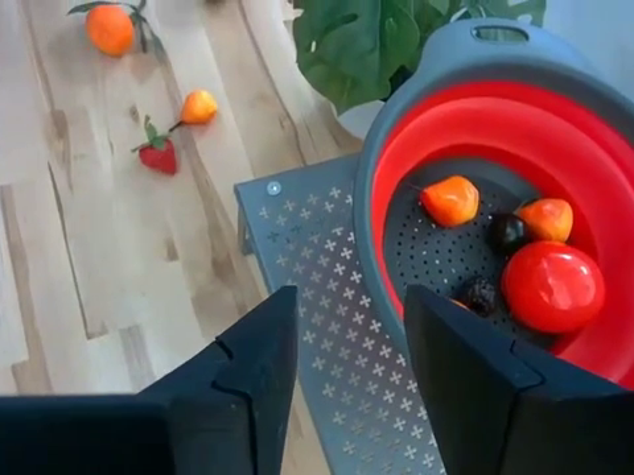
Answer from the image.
Input: Suppose a half-photo thumbnail must exclude the small orange fruit at (108, 27). Which half, right or left, should it show?
Output: Right.
Input: If fog creeps into the image from the top edge, which of the red round fruit at (552, 279) or the red strawberry at (156, 152) is swallowed first?
Output: The red strawberry.
Input: Seen from the camera, does reaching the red strawberry at (156, 152) from its right put the hand between the red round fruit at (552, 279) and the red strawberry at (156, 152)?
Output: Yes.
Input: Suppose the lens faces south horizontally: is the red strawberry at (156, 152) more to the east or west of the image centre?
Output: East.
Input: If a line-scan sensor read this frame column by column starting from the left edge, which would it capture first, the red round fruit at (552, 279) or the small orange fruit at (108, 27)?
Output: The small orange fruit.
